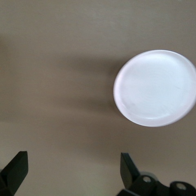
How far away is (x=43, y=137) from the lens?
1.551 feet

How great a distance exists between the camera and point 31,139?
48.0cm

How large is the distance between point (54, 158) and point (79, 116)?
0.584 ft

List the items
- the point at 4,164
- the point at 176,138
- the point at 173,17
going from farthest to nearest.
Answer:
1. the point at 4,164
2. the point at 176,138
3. the point at 173,17

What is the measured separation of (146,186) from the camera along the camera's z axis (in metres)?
0.101

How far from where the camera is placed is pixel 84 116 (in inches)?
17.12

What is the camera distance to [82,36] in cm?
36.6

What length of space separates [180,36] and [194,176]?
0.384 metres

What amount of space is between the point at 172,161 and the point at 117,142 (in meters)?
0.160

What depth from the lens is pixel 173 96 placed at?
39.3 cm

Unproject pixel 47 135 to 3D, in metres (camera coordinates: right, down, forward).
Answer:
(-0.154, 0.112, 0.468)

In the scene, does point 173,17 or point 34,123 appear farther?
point 34,123

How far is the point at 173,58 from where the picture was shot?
0.359m

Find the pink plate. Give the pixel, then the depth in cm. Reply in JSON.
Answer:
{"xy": [157, 87], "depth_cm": 39.0}

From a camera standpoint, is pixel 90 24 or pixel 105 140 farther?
pixel 105 140

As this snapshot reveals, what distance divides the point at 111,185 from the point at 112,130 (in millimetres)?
200

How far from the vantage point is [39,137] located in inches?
18.67

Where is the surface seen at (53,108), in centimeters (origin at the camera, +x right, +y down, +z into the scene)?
(-12.7, 3.0, 43.7)
